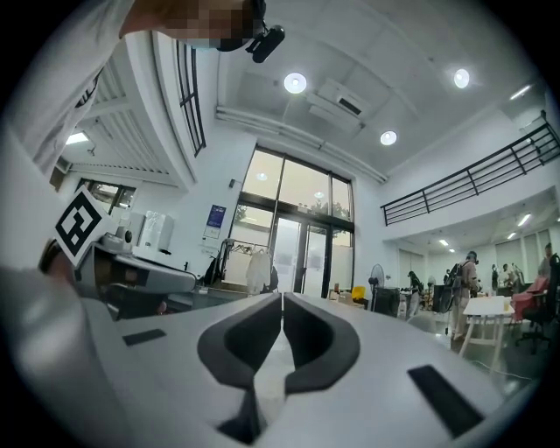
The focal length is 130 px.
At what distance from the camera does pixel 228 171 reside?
2.831 metres

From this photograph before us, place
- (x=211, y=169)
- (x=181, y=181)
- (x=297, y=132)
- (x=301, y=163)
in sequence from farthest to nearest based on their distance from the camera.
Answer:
(x=301, y=163), (x=297, y=132), (x=211, y=169), (x=181, y=181)

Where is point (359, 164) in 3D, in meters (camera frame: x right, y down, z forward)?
(2.673, -2.198, 4.013)

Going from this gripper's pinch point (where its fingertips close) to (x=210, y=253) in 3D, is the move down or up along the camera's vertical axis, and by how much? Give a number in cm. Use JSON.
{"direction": "down", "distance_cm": 44.0}

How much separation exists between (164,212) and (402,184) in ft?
22.405

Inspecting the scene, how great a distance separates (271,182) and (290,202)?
748mm

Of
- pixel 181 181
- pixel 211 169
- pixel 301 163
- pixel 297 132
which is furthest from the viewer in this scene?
pixel 301 163

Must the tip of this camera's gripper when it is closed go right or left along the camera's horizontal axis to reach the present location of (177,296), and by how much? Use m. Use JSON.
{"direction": "left", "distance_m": 1.769}

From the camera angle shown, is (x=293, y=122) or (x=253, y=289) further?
(x=293, y=122)

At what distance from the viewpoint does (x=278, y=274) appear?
290.8 centimetres

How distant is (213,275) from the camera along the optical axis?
209.5 cm

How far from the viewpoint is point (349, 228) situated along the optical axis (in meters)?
3.814

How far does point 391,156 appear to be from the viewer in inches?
153.63

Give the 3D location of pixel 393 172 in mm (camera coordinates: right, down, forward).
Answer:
(4161, -2065, 3920)

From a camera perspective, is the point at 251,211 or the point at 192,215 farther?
the point at 251,211

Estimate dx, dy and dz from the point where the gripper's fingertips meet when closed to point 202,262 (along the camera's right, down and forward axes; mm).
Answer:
(-1500, 613, 2102)

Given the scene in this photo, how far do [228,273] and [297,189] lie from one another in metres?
2.777

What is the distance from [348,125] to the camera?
121.27 inches

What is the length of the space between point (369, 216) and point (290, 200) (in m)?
2.695

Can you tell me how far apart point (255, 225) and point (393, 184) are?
5041mm

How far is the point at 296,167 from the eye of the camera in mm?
3849

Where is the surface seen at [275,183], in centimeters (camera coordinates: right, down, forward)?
(-21.0, -118.5, 343.6)

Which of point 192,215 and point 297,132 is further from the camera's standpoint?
point 297,132

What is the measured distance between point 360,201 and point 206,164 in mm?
4520

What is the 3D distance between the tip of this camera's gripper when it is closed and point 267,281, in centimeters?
240.2

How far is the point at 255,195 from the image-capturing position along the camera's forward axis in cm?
311.8

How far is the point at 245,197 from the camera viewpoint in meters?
3.025
